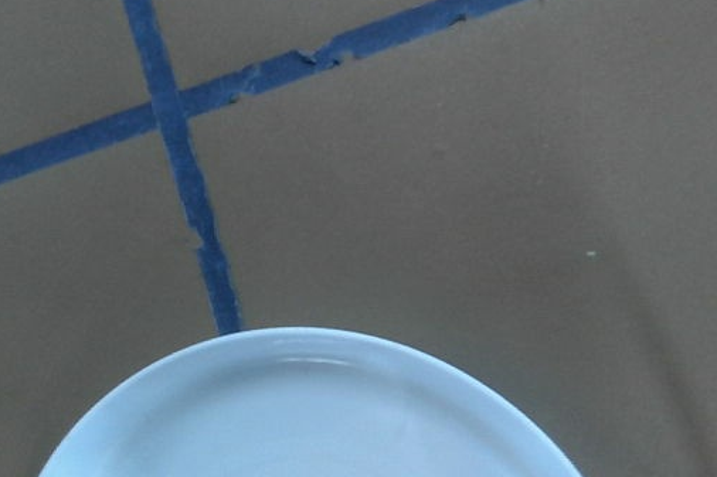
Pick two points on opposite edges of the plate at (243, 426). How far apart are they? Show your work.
Physical size ~ 15.6 cm
Opposite edges: (50, 459), (567, 459)
Size in pixels = 567 - 50 = 517 px
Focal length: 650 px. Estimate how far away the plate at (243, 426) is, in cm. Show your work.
Depth = focal length * physical size / size in pixels = 650 * 15.6 / 517 = 19.6 cm
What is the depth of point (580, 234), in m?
0.20
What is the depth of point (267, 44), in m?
0.22
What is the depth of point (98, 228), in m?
0.23
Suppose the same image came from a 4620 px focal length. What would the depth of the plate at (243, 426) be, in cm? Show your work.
Depth = focal length * physical size / size in pixels = 4620 * 15.6 / 517 = 139.4 cm
